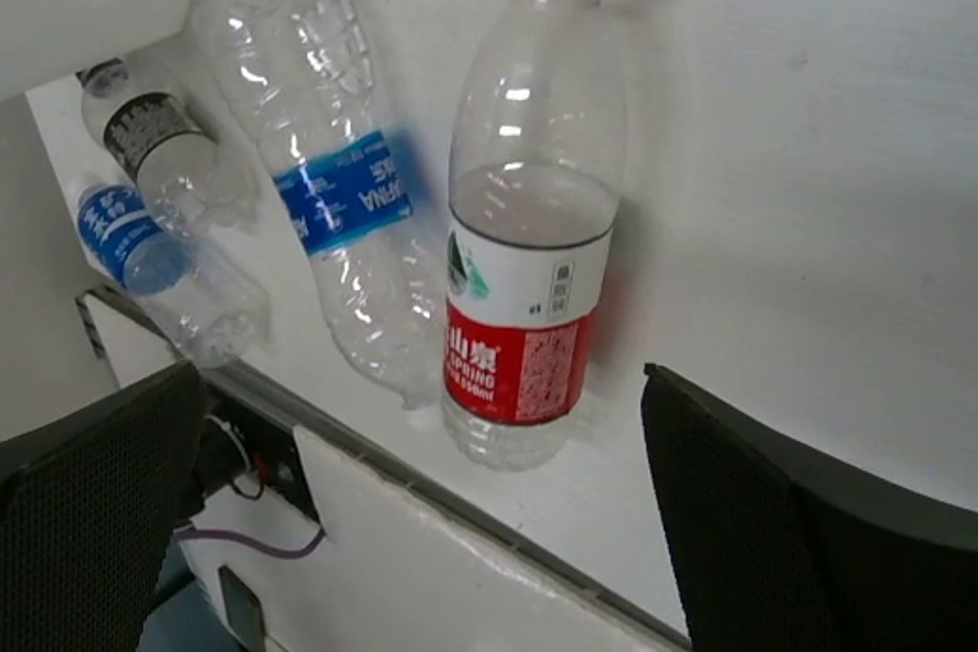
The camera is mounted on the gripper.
> Seen from the reverse side of a transparent slide of this photo, which side of the blue-labelled bottle near <287, 51> is the red-labelled bottle near <541, 123> on: right or left?
left
> Scanning the photo from right to left, which object comes up first: the blue-labelled bottle near <287, 51> or the red-labelled bottle near <541, 123>?
the red-labelled bottle
